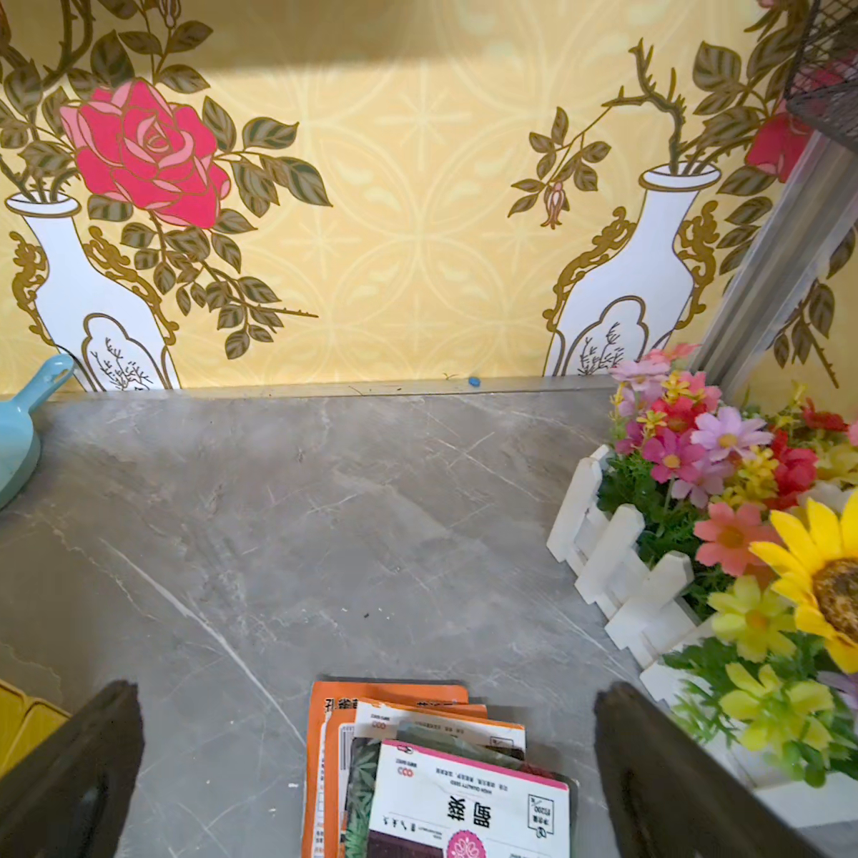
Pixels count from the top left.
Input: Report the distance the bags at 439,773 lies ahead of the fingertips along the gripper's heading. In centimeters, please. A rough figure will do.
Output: 12
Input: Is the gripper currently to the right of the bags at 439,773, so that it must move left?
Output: No
